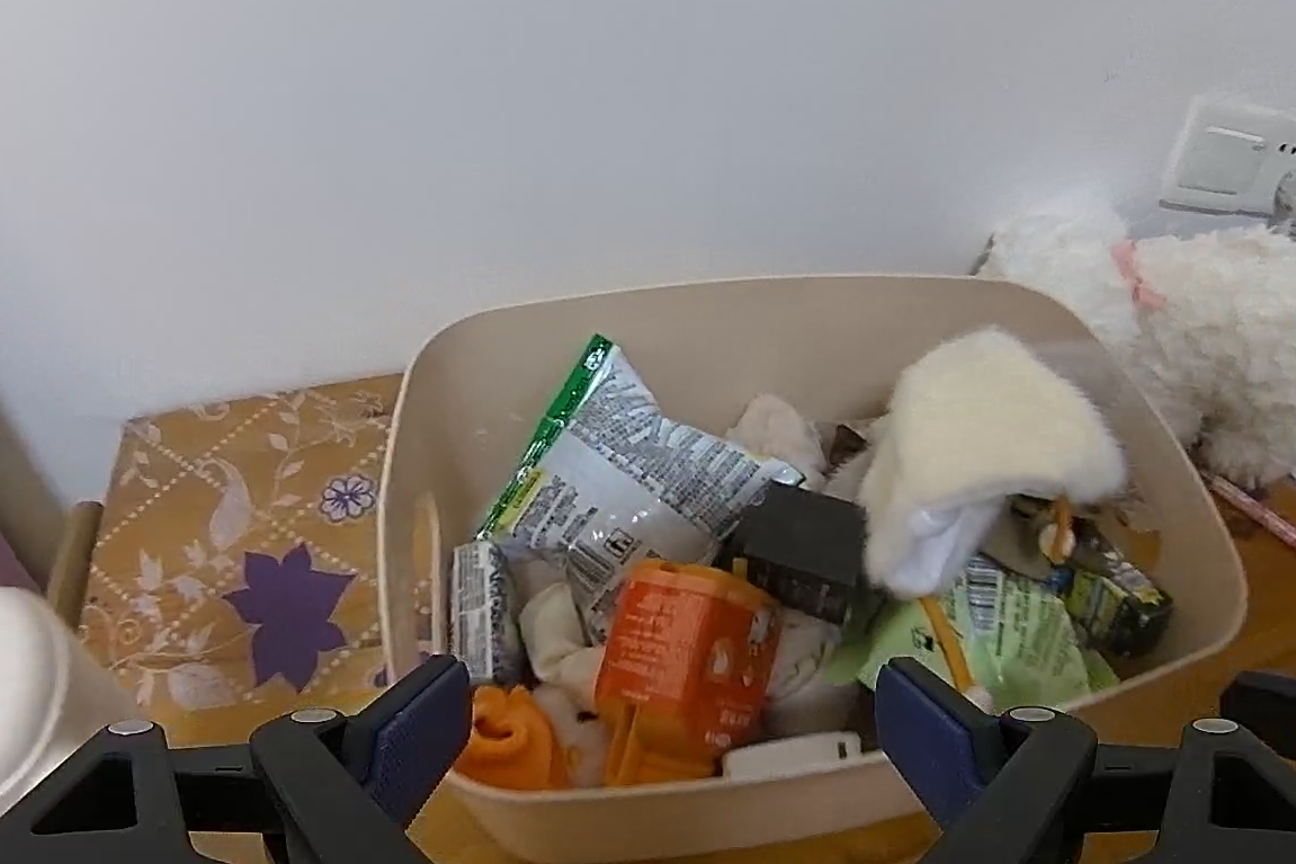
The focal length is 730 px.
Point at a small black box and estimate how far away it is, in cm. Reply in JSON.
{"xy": [797, 562], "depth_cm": 25.7}
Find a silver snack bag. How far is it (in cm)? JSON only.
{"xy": [617, 472], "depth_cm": 27.2}
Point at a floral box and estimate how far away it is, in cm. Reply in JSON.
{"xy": [229, 557], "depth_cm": 31.8}
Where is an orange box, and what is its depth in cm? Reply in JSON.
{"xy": [685, 652], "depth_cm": 23.5}
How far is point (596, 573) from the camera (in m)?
0.273
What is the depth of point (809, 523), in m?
0.265
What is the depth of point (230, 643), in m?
0.291
